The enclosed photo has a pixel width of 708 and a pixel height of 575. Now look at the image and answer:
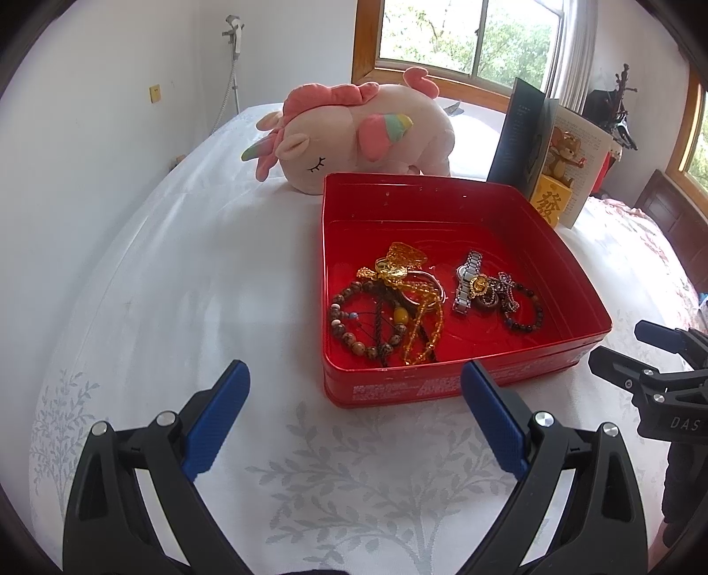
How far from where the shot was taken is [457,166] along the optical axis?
480mm

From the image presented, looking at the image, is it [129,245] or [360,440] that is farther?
[129,245]

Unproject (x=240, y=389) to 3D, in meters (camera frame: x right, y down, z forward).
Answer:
(-0.044, 0.038, 0.093)

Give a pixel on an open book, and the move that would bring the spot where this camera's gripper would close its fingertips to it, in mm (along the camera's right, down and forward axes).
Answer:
(531,146), offset (246, -237, 151)

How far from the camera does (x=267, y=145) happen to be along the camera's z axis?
0.974 ft

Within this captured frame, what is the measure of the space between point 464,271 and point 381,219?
0.403 ft

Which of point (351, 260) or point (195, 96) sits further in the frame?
point (195, 96)

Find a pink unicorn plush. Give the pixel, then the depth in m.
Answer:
[354,132], 0.300 m

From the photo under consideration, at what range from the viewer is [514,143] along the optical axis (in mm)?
285

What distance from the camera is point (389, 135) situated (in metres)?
0.295

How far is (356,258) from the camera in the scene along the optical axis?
286mm

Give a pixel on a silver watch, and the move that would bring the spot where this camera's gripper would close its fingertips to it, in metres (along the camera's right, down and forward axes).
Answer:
(467, 281), offset (0.114, -0.045, 0.130)

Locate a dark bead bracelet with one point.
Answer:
(526, 314)

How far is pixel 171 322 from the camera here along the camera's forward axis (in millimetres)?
223

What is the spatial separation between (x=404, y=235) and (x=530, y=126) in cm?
25.4

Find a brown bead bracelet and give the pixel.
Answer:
(349, 323)

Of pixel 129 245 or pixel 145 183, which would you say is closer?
pixel 129 245

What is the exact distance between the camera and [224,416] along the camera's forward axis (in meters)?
0.078

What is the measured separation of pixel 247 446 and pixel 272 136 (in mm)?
337

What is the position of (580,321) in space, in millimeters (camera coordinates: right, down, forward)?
(224, 31, 201)

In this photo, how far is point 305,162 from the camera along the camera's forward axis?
30.7 centimetres

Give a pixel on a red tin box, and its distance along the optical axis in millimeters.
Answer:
[442, 389], 170 millimeters

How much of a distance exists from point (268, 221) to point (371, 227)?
5.10 inches
